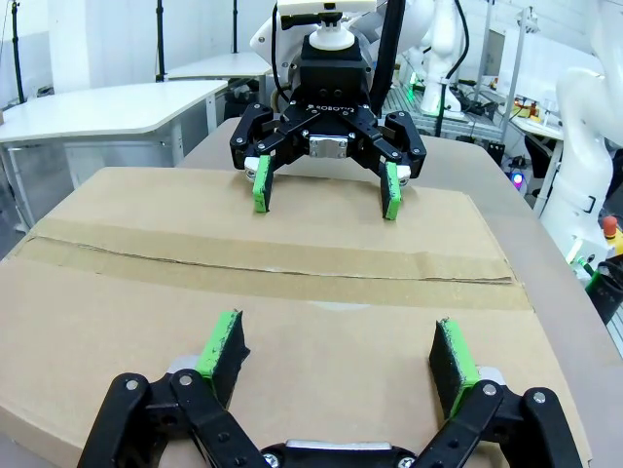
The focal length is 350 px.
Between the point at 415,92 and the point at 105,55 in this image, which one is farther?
the point at 415,92

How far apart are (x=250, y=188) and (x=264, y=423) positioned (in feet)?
0.626

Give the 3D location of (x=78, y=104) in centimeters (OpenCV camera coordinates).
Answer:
(-85.4, -49.1, 102.9)

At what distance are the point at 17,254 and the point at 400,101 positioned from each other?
1828mm

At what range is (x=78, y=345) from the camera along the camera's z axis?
131mm

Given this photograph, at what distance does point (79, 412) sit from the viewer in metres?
0.105

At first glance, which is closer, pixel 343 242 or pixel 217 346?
pixel 217 346

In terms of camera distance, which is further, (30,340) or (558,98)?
(558,98)

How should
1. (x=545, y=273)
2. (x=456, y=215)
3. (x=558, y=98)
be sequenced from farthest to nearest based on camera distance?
1. (x=558, y=98)
2. (x=545, y=273)
3. (x=456, y=215)

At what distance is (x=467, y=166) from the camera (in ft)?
2.007

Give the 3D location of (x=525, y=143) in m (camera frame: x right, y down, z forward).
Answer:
(1.492, -0.667, 2.100)

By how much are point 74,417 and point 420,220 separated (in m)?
0.232

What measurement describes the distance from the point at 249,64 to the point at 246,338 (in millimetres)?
1878

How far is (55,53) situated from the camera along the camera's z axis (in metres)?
1.294

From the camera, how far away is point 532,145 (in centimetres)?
188.9

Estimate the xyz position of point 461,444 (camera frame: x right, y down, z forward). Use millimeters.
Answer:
(36, 50, 70)

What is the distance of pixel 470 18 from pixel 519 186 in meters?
1.440

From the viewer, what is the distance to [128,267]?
180 millimetres

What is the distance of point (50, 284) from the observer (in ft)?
0.528

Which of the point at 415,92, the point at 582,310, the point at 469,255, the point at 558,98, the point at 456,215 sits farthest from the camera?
the point at 415,92

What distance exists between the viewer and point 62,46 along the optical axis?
4.193 ft

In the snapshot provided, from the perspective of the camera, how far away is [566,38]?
2.346 metres

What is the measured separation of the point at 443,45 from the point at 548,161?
102.1 centimetres
